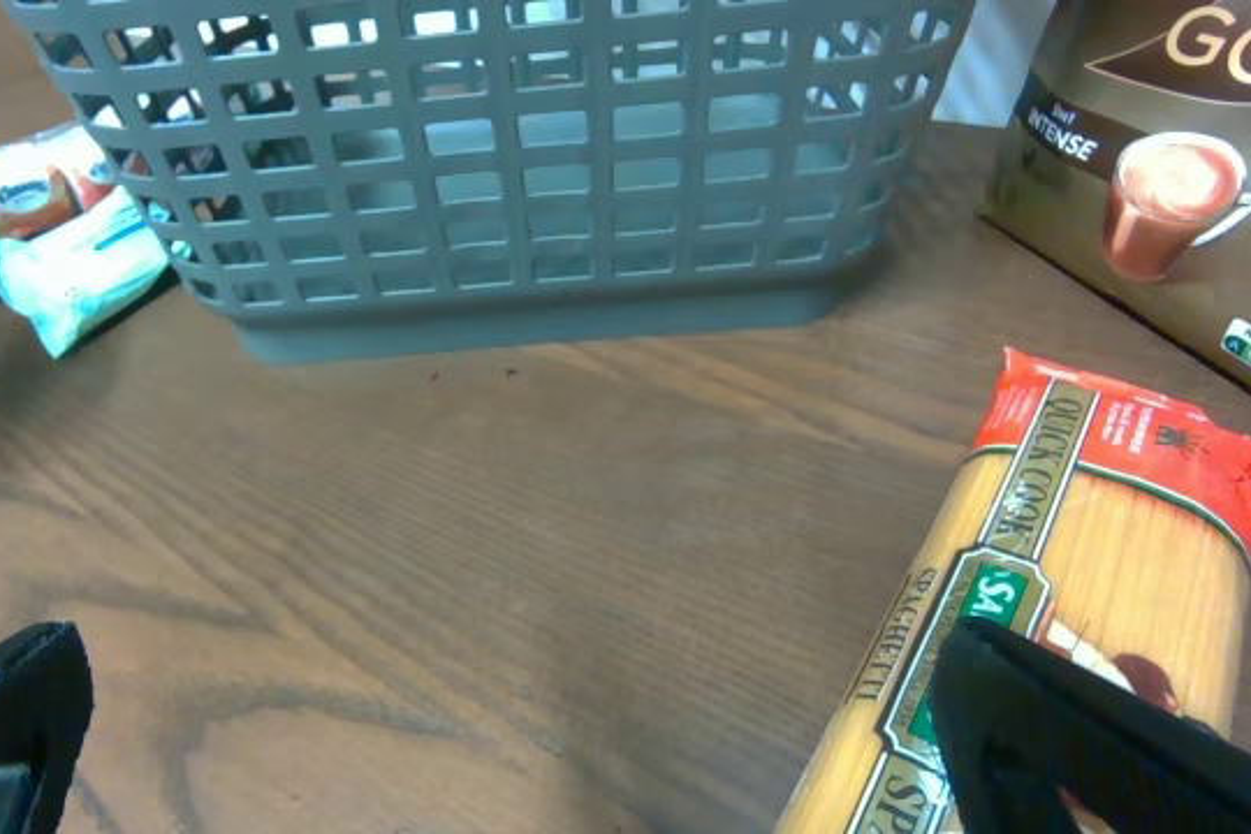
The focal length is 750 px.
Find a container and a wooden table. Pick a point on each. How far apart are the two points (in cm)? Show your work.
Container: at (529, 163), depth: about 30.0 cm
Wooden table: at (436, 557), depth: about 29.6 cm
Difference in the image plane: about 16.0 cm
Depth difference = 30.0 - 29.6 = 0.4 cm
Distance = sqrt(difference in the image plane^2 + depth difference^2) = sqrt(16.0^2 + 0.4^2) = 16.0 cm
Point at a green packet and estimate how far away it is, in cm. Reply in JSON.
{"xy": [77, 260], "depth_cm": 41.6}
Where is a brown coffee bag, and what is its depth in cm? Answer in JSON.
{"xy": [1154, 163], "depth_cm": 31.5}
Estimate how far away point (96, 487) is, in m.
0.345
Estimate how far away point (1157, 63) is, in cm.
30.4
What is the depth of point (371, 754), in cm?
24.1
